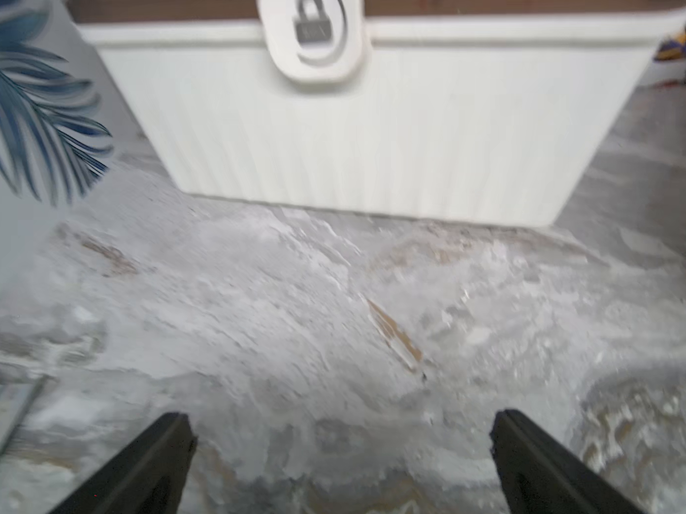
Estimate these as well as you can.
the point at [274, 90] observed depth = 7.5 in
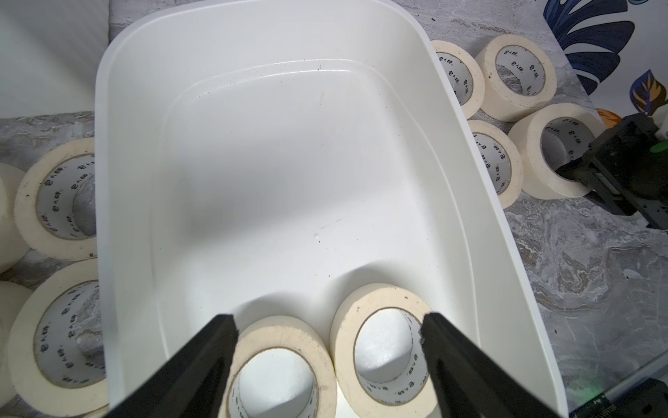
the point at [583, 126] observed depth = 12.7 in
